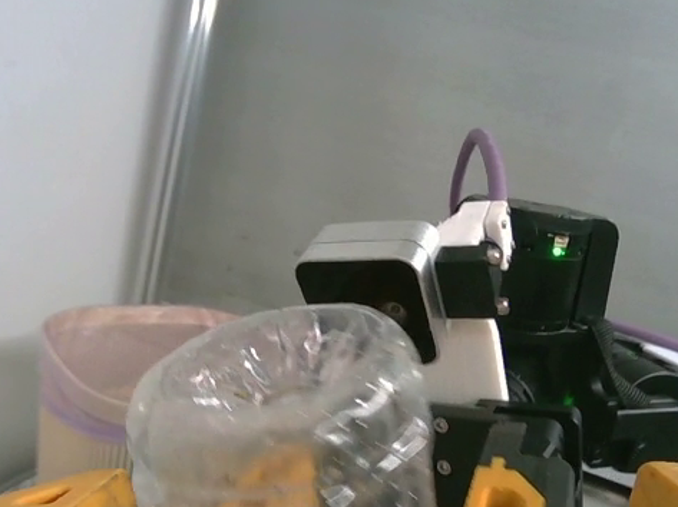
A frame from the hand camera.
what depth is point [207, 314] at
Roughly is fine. Around 28 inches
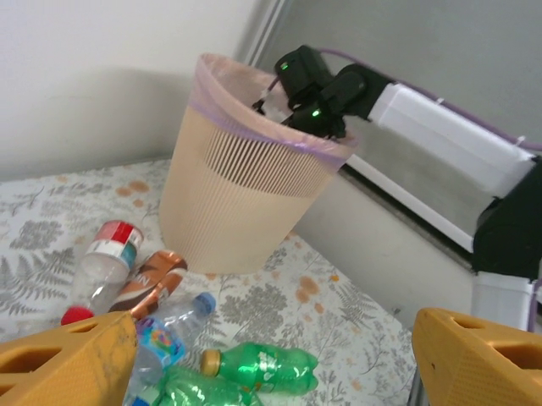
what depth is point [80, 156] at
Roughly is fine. Around 27 inches
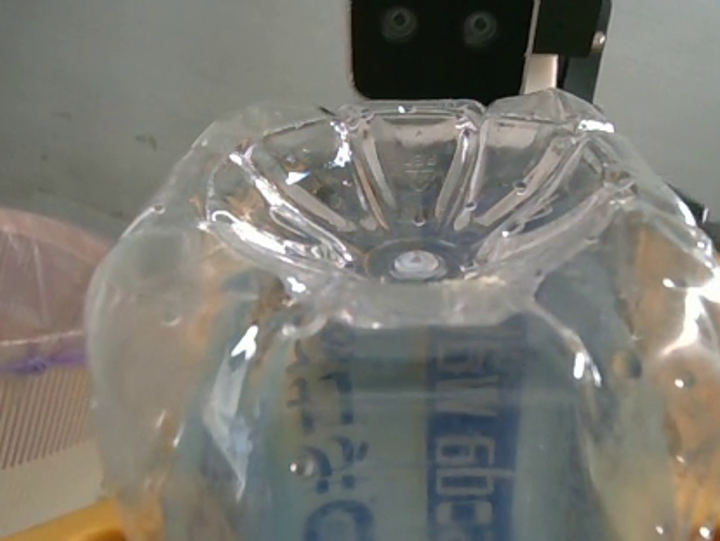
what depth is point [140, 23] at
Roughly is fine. Around 31 inches
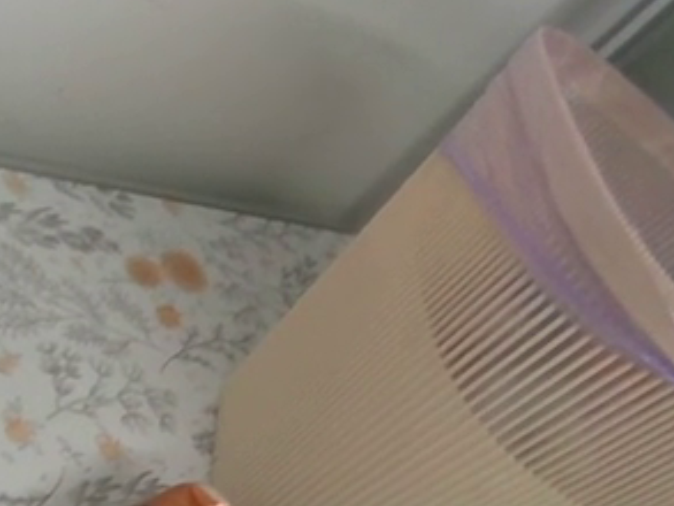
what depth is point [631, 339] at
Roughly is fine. Around 14 inches
